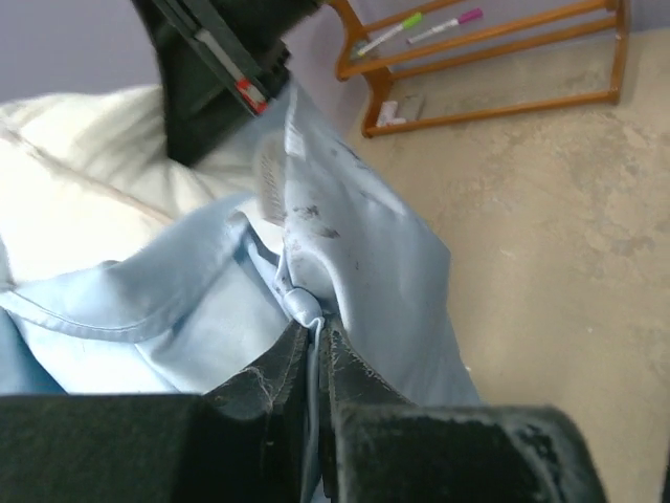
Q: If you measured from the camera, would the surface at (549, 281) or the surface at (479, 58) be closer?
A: the surface at (549, 281)
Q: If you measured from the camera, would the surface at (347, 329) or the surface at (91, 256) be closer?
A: the surface at (347, 329)
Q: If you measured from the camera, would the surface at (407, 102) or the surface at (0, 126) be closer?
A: the surface at (0, 126)
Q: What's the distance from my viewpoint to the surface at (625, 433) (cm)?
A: 45.7 cm
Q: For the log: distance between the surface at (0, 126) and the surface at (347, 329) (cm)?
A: 24.2 cm
